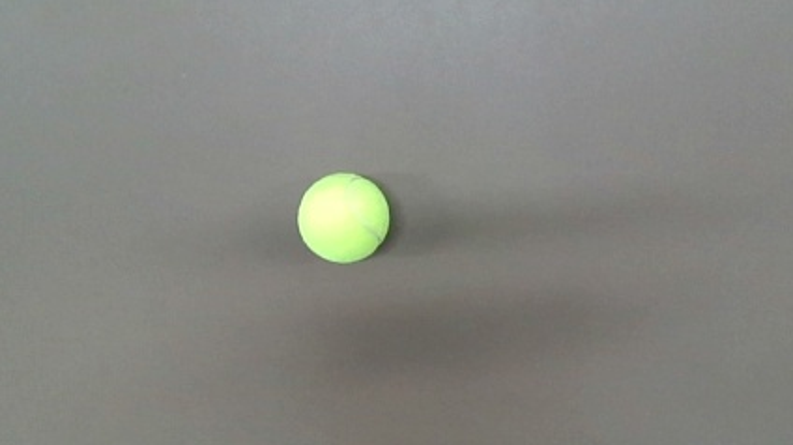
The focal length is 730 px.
the yellow-green tennis ball - width	0.06 metres.
